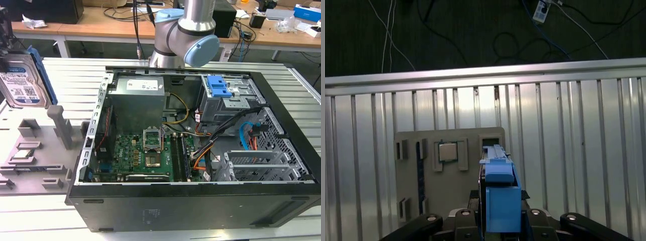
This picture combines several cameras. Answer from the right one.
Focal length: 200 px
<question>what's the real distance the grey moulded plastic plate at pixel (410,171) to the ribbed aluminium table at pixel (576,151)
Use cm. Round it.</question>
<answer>32 centimetres</answer>
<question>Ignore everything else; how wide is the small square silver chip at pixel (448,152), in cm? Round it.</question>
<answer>3 centimetres</answer>
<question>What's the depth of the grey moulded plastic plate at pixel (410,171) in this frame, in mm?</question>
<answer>374 millimetres</answer>
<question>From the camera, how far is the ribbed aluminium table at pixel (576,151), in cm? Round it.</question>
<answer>38 centimetres</answer>
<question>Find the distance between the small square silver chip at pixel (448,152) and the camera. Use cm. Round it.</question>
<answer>37 centimetres</answer>
